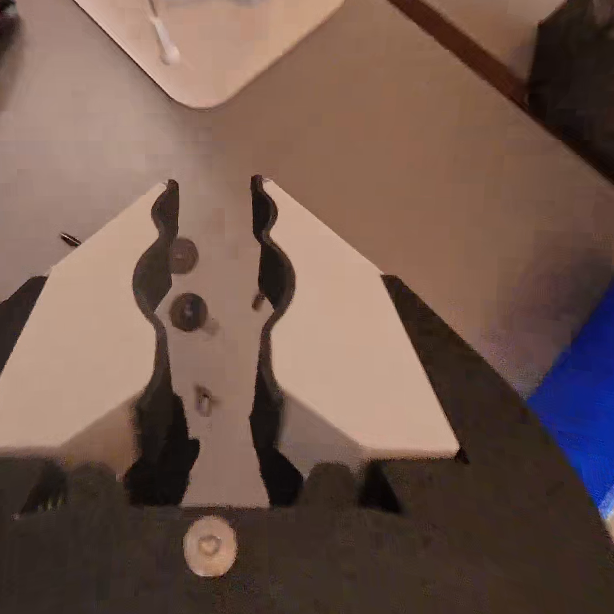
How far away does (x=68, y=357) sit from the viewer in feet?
0.234

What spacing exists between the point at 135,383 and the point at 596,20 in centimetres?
34.8

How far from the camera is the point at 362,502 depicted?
7.2cm

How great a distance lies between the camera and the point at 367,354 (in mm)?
83

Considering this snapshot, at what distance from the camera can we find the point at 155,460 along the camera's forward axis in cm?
27.3

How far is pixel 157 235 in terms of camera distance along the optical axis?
0.325 ft

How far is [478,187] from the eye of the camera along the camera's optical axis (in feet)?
1.105

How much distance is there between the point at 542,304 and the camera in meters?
0.337

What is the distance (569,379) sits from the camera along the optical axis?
0.306m

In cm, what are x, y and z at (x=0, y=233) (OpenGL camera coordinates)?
(-20.0, 4.7, -26.2)

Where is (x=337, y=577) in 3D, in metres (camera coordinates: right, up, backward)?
(0.002, -0.027, -0.054)

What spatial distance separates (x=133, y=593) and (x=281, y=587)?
0.049 feet

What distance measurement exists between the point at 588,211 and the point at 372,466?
0.345m

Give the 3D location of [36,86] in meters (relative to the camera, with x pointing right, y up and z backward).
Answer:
(-0.192, 0.156, -0.274)

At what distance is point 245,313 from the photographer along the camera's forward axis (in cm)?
29.4
